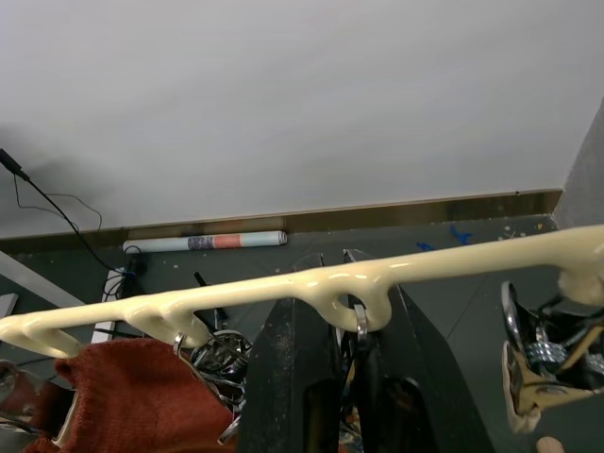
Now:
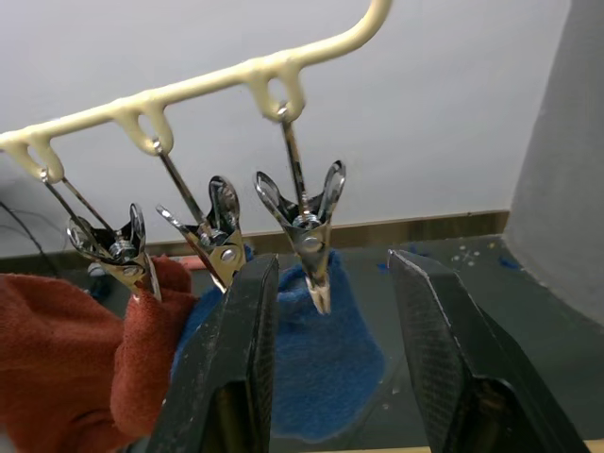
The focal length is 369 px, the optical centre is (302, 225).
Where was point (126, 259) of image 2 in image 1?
moved
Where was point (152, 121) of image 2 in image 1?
moved
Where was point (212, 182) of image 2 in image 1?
moved
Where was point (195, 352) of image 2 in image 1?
on the gripper
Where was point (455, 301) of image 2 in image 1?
on the gripper
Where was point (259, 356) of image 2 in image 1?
on the gripper
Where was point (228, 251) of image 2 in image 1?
moved
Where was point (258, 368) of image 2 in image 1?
on the gripper
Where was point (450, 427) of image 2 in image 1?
on the gripper
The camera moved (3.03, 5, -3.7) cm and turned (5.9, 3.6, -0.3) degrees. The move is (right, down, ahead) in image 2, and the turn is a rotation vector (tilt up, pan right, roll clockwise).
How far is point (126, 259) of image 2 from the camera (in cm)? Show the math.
In image 1: it moved, so can't triangulate
Depth by eye ≈ 14.3 cm
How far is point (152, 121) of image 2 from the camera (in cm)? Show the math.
In image 1: it moved, so can't triangulate
Depth by eye ≈ 14.3 cm
